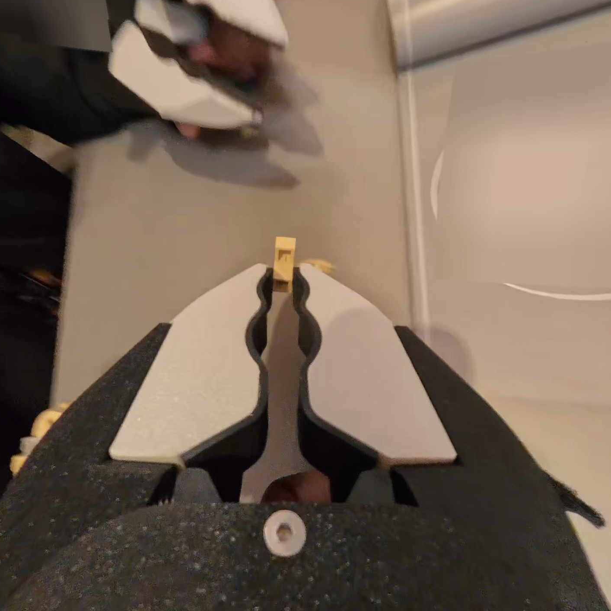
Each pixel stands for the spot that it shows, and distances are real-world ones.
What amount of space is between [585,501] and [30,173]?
410 mm

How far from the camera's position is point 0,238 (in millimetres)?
255

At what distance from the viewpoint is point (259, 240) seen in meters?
0.210

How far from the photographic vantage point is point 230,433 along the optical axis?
0.067m

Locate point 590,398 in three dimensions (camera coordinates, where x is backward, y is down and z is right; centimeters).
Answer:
(-13.6, 3.3, 10.3)

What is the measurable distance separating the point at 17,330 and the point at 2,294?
2.9 cm

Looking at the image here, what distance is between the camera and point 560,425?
0.138 meters

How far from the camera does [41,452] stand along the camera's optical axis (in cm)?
6.1

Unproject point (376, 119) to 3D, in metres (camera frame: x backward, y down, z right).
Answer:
(-0.205, -0.110, 0.041)

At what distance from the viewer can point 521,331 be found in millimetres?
149

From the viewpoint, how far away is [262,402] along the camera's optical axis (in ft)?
0.243

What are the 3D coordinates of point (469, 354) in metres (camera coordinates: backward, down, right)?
(-0.153, 0.020, 0.068)

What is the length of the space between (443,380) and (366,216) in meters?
0.126

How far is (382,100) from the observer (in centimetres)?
20.8

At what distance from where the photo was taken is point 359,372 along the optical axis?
0.083m

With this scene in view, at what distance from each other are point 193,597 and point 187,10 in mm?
228
